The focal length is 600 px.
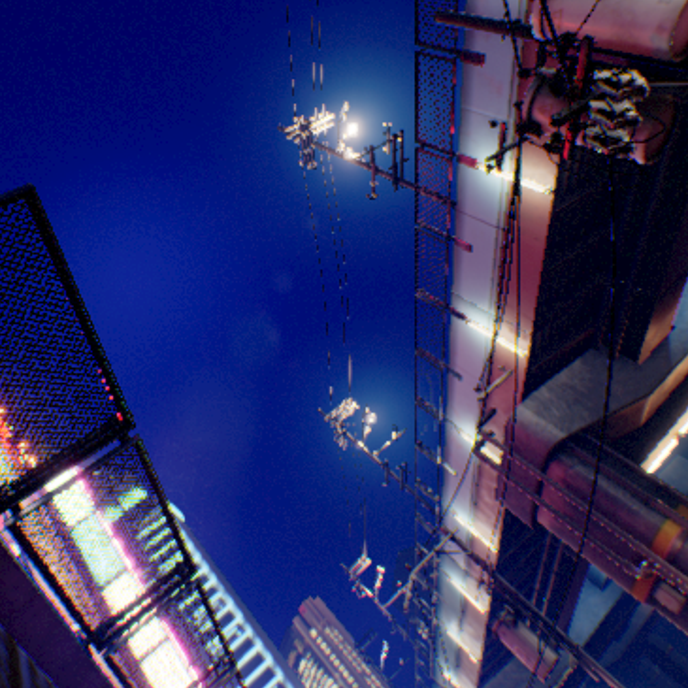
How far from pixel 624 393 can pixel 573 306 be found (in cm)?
294

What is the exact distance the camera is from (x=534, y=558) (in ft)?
94.4

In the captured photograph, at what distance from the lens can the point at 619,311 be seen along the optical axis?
1764cm

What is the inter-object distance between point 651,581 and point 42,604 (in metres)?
15.6

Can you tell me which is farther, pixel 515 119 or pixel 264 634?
pixel 264 634

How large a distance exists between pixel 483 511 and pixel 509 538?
9.97ft

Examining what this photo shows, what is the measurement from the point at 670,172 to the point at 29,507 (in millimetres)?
15126

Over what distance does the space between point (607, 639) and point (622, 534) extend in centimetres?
2395

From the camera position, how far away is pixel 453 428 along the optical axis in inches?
848

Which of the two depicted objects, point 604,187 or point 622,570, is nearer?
point 604,187

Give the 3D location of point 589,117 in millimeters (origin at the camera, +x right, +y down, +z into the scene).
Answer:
(2569, -2428, 6248)

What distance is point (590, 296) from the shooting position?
724 inches

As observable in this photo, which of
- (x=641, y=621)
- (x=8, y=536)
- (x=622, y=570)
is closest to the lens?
(x=622, y=570)

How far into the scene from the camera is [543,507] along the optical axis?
59.7 feet

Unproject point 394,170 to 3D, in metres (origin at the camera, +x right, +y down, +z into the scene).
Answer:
(1.46, -5.18, 17.15)

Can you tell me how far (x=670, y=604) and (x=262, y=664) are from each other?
217 ft

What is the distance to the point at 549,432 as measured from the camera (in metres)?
17.2

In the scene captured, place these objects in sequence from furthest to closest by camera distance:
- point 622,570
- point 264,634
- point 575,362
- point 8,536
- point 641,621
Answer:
1. point 264,634
2. point 641,621
3. point 8,536
4. point 575,362
5. point 622,570

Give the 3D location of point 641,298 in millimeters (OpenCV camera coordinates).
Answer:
(8112, -1441, 17221)

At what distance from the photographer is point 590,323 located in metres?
18.7

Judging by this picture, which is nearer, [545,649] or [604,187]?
[604,187]

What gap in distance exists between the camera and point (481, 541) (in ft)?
80.4

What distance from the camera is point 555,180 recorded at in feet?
42.3
